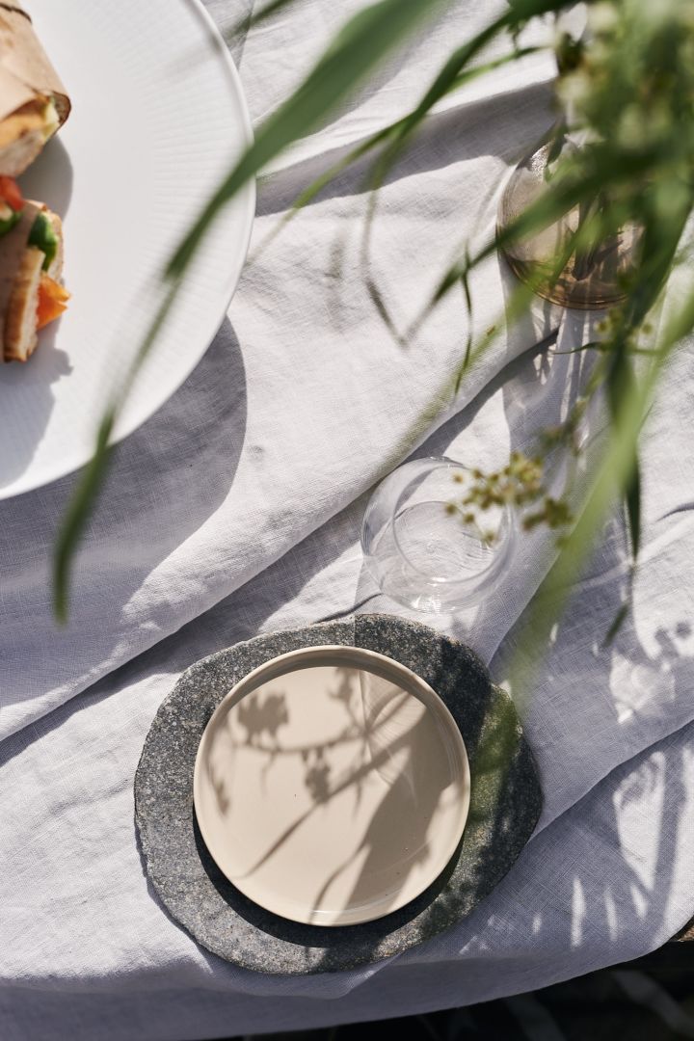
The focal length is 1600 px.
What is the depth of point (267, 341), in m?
0.96
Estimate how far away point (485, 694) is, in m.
0.92
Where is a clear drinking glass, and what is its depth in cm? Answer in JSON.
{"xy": [434, 538], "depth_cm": 95.8}
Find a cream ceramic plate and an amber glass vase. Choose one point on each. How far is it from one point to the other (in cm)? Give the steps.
Cream ceramic plate: pixel (331, 786), depth: about 92.7 cm
Amber glass vase: pixel (555, 239), depth: about 92.2 cm
Difference across the image: about 34.1 cm
Depth difference = 92.7 - 92.2 = 0.5 cm
Distance = sqrt(difference across the image^2 + depth difference^2) = sqrt(34.1^2 + 0.5^2) = 34.1 cm
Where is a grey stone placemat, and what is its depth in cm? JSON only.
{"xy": [396, 929], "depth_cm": 89.9}
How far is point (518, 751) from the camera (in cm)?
92.0
